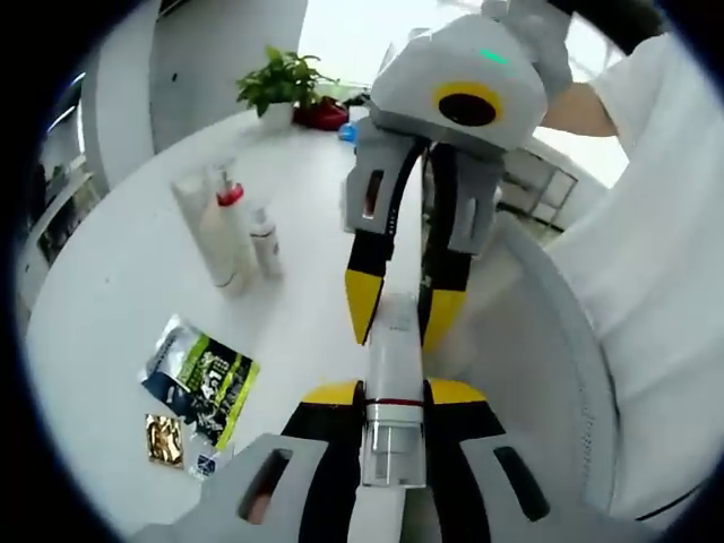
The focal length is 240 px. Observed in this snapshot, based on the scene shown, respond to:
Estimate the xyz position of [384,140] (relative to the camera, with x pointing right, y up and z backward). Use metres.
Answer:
(-0.001, 0.072, -0.111)

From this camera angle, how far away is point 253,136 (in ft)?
2.344

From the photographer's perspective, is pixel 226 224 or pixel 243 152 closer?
pixel 226 224

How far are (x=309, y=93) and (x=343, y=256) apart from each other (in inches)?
32.79

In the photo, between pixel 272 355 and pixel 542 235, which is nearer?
pixel 272 355

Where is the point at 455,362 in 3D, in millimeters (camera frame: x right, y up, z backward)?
(86, -104, -276)

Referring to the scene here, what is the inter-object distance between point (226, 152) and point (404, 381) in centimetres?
87.4

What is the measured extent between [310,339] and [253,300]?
0.324ft

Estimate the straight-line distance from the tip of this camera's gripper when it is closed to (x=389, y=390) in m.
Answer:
0.022

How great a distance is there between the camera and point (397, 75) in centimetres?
6.5

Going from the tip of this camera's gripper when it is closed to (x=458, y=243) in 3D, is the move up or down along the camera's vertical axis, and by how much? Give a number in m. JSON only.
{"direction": "up", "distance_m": 0.070}

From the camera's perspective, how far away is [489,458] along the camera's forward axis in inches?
1.90

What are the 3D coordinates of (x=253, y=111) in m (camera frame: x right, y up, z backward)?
(-0.841, 1.069, -1.076)

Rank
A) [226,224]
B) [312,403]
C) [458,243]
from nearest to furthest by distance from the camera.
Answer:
[312,403] < [458,243] < [226,224]

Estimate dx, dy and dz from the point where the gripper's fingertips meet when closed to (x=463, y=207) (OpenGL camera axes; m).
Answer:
(0.046, 0.090, 0.000)

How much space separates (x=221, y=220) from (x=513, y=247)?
1.103 feet

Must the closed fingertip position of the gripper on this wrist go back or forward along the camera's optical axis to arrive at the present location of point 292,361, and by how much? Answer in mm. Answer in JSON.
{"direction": "forward", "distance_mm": 122}

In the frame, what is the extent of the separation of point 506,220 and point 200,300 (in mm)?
422

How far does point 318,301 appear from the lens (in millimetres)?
307

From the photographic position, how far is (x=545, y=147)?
1759 mm

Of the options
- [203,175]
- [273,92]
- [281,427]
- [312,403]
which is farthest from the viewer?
[273,92]

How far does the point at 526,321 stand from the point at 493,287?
6.1 centimetres

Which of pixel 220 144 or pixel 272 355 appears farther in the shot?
pixel 220 144

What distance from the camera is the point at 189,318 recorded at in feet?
0.788

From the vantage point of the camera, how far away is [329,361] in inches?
10.10

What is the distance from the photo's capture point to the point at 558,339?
17.8 centimetres

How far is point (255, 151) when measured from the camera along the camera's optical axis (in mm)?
611
